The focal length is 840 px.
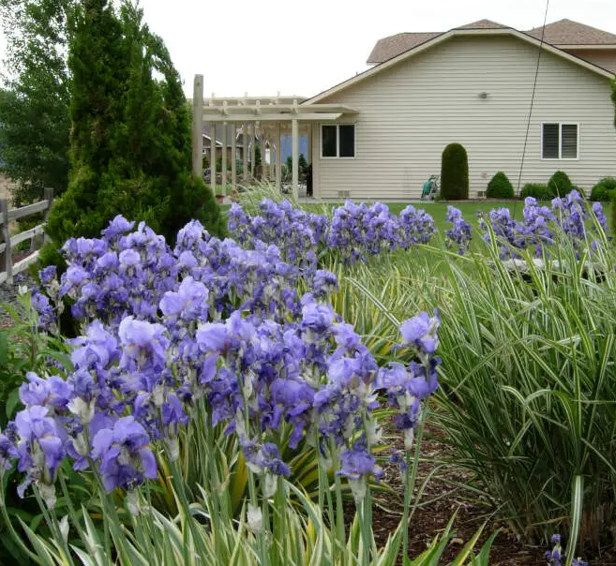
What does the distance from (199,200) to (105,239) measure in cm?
309

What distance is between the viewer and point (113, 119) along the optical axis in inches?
275

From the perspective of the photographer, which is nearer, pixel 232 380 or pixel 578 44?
pixel 232 380

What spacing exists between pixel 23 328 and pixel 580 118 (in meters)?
23.9

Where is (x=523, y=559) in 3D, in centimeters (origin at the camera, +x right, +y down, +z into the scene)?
(76, 98, 295)

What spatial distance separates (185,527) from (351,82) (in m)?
23.5

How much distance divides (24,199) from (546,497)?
19761mm

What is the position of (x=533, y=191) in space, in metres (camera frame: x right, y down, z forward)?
(6.27, -2.55, 23.22)

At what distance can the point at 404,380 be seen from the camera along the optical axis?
171cm

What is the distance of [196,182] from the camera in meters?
7.00

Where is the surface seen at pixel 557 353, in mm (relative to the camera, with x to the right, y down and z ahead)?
(896, 254, 2997)

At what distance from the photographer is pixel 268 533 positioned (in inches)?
89.3

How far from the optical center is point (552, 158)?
25.1 meters

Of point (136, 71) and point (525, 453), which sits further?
point (136, 71)

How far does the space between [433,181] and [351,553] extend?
75.8 ft

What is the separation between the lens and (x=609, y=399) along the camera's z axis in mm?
2909

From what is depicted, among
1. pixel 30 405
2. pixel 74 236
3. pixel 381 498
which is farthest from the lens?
pixel 74 236

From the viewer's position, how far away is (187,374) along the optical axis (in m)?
1.76

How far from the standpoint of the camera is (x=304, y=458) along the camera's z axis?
345 cm

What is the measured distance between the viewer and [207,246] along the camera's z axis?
3.71 metres

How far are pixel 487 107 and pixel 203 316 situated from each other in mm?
24127

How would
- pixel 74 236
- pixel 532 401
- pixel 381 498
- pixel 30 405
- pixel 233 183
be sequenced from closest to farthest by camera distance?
pixel 30 405
pixel 532 401
pixel 381 498
pixel 74 236
pixel 233 183

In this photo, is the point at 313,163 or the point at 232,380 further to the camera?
the point at 313,163
